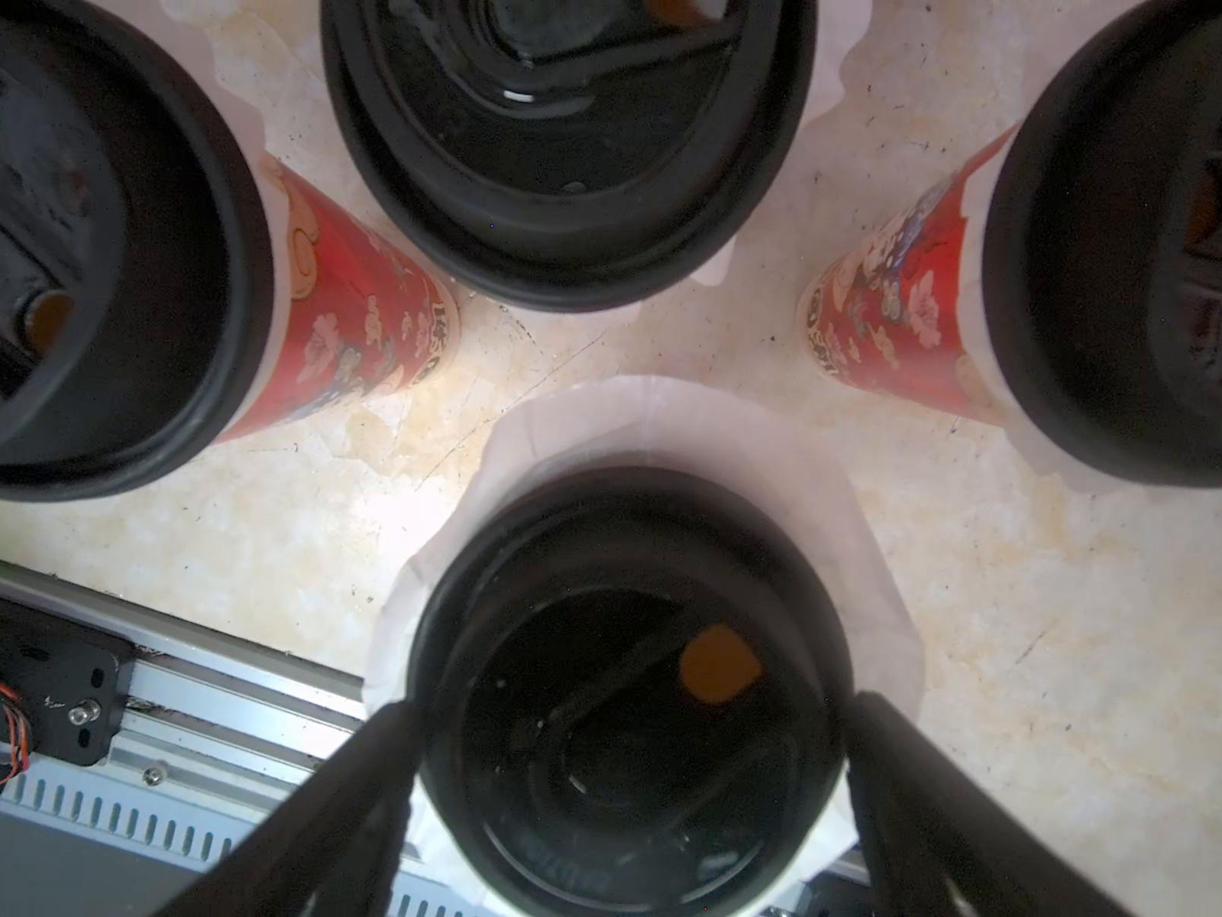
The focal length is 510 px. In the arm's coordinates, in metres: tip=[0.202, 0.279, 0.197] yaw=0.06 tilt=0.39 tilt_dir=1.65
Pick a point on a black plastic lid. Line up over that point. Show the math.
Black plastic lid: pixel (629, 791)
Where the gripper would land: (630, 743)
Offset right in the picture ≈ 0.001 m
Offset up in the picture ≈ -0.008 m
Picture right, in the arm's axes = (cos(yaw), sin(yaw)) = (cos(0.06), sin(0.06)) = (0.998, 0.060)
Picture up, in the arm's axes = (-sin(yaw), cos(yaw)) = (-0.060, 0.998)
Move = offset right * picture right + offset up * picture up = 0.001 * (0.998, 0.060) + (-0.008) * (-0.060, 0.998) = (0.001, -0.008) m
Goal = tip + move = (0.202, 0.279) + (0.001, -0.008) = (0.203, 0.271) m
Distance to move = sqrt(0.001^2 + (-0.008)^2) = 0.008 m
Lined up to begin with (within 0.02 m)? 0.008 < 0.02, so yes
